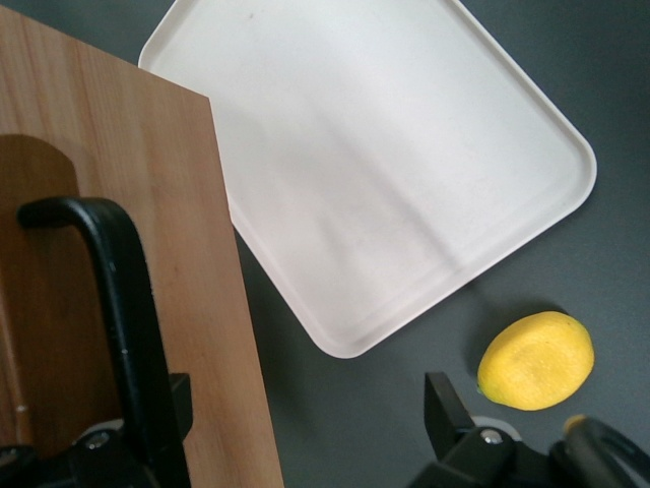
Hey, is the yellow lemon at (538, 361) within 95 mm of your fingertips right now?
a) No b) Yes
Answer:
a
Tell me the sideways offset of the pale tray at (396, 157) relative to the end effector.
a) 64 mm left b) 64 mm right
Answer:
b
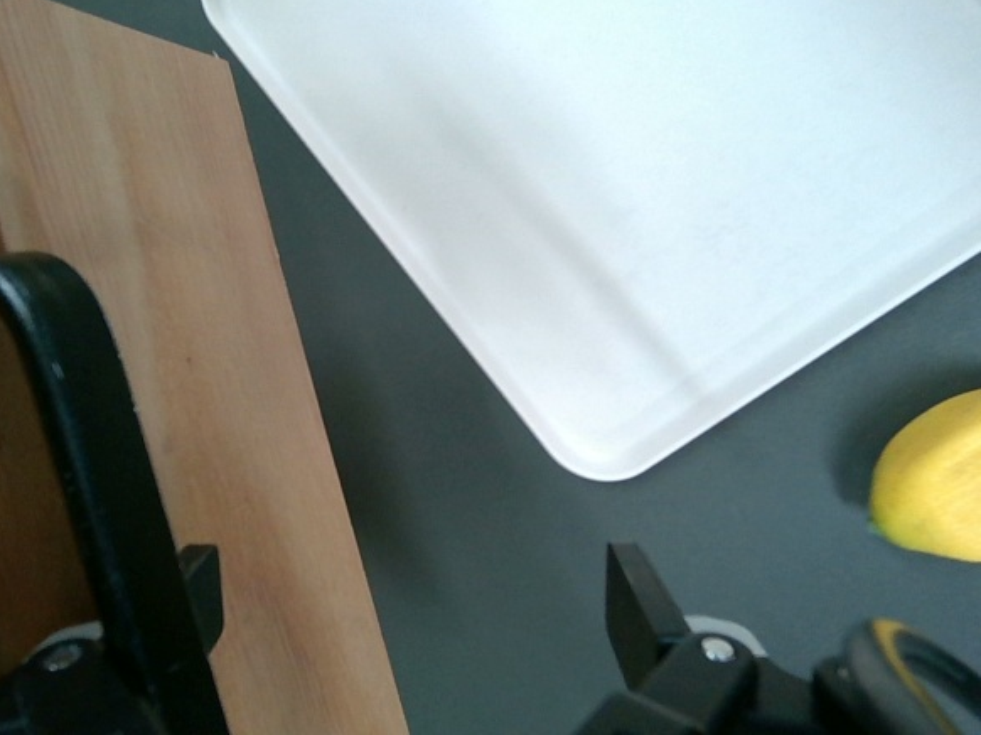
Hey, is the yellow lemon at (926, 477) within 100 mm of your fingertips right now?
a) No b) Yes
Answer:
a
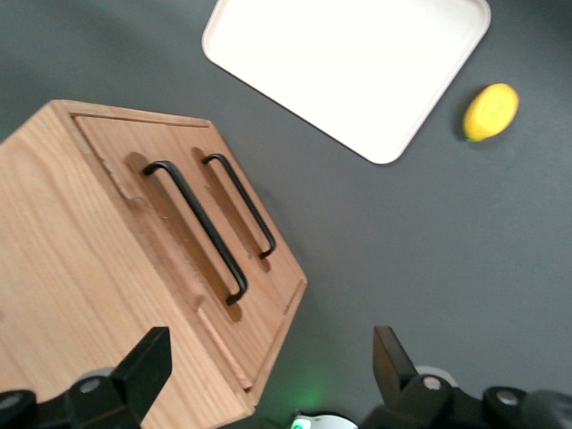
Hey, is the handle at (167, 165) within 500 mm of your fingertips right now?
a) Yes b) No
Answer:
a
